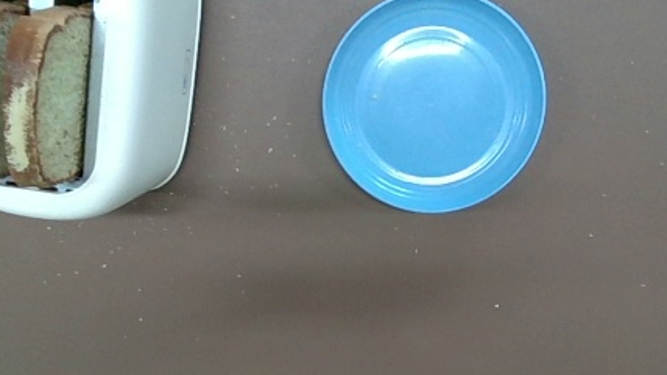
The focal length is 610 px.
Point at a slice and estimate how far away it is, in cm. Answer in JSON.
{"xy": [49, 55], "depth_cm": 33.1}
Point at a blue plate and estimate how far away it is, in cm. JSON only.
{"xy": [435, 80], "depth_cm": 54.8}
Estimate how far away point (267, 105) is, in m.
0.558
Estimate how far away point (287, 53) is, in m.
0.548
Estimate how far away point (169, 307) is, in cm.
59.6
